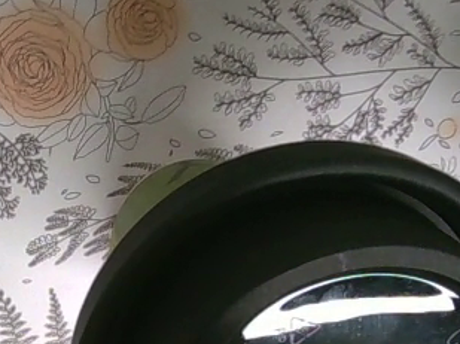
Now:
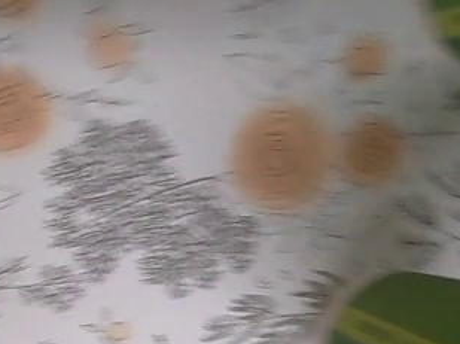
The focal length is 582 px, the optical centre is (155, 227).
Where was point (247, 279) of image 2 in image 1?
[50, 195]
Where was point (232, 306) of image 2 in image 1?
[46, 225]
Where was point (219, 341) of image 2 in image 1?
[45, 262]
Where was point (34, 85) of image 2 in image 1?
out of view
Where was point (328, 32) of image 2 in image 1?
out of view
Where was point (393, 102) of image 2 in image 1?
out of view
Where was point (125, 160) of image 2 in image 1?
out of view
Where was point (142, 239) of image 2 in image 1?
out of view
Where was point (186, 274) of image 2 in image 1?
out of view
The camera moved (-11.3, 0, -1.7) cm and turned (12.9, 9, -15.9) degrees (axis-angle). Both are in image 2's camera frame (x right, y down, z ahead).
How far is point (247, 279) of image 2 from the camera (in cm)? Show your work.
In image 1: (50, 195)
Lens distortion: small
With the camera's turn undone = (50, 195) rotated by (-12.9, -9, 15.9) degrees = (-53, 285)
Shift in x = -53 - 247 = -300 px
Pixels from centre = -53 - 155 = -208 px
Depth = (focal length · move right - pixels from centre · move ahead) / shift = (582 · (-11.3) - (-208) · (-1.7)) / (-300) = (-6576.6 - 353.6) / (-300) = -6930.2 / (-300) = 23.1 cm
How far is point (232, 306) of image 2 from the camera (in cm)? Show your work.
In image 1: (46, 225)
Lens distortion: small
With the camera's turn undone = (46, 225) rotated by (-12.9, -9, 15.9) degrees = (-68, 314)
Shift in x = -68 - 232 = -300 px
Pixels from centre = -68 - 155 = -223 px
Depth = (focal length · move right - pixels from centre · move ahead) / shift = (582 · (-11.3) - (-223) · (-1.7)) / (-300) = (-6576.6 - 379.1) / (-300) = -6955.7 / (-300) = 23.2 cm
